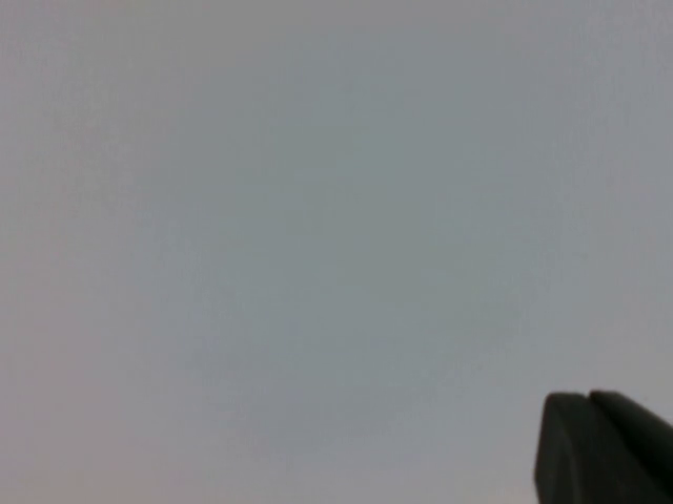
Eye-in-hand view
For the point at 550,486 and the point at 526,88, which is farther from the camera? The point at 526,88
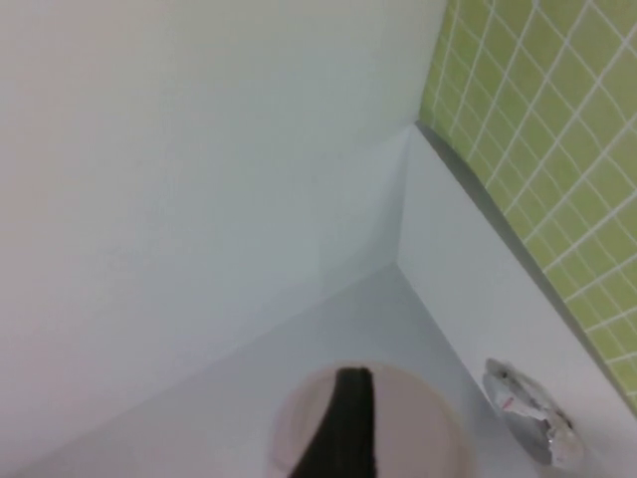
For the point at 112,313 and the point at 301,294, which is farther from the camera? The point at 301,294
